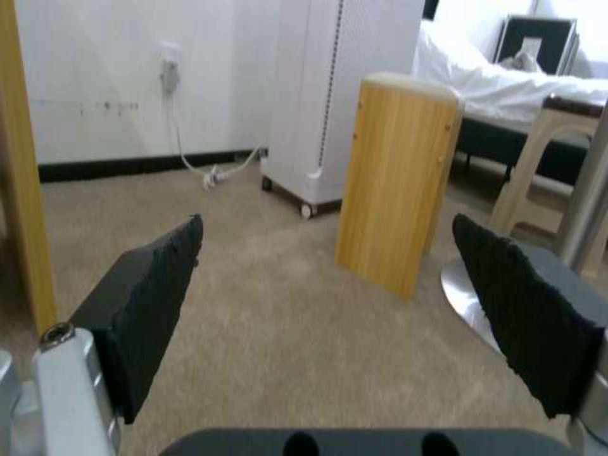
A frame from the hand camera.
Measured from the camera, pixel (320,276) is 34.0 inches away.
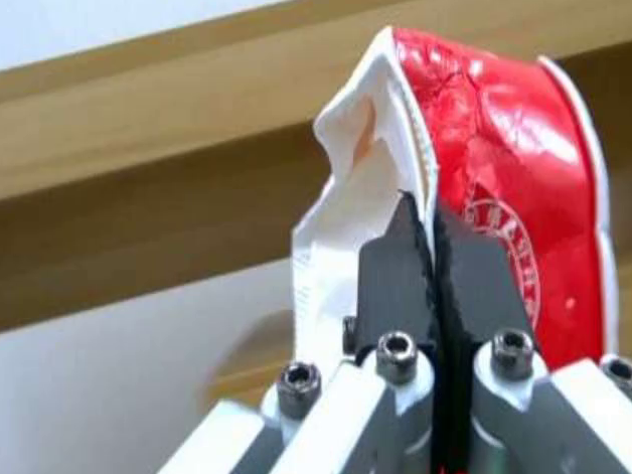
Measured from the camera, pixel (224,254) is 35.1 inches away.
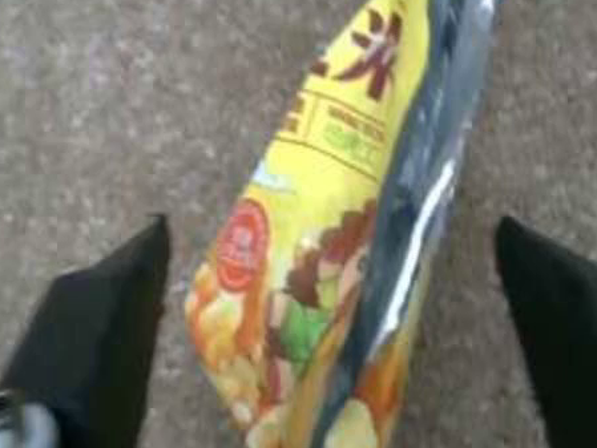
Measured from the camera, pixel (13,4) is 8.2 inches away.
